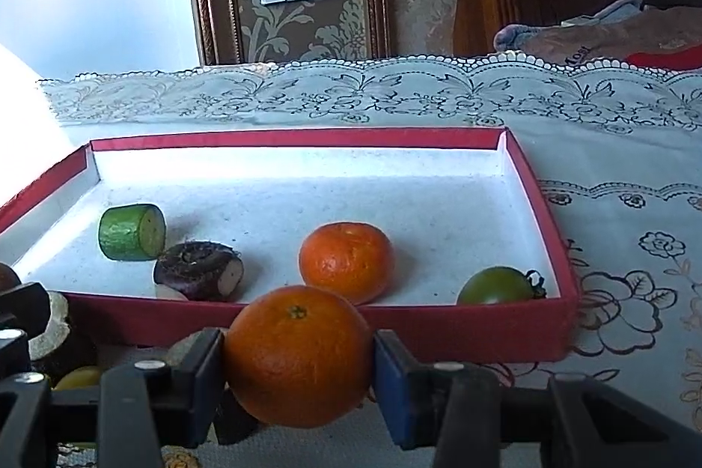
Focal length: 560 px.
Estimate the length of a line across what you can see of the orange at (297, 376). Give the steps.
Physical size: about 3.6 cm
Opposite edges: (297, 285), (297, 427)
Apparent size = 427 - 285 = 142 px
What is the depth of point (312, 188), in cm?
37.2
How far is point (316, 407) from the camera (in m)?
0.125
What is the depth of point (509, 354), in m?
0.211
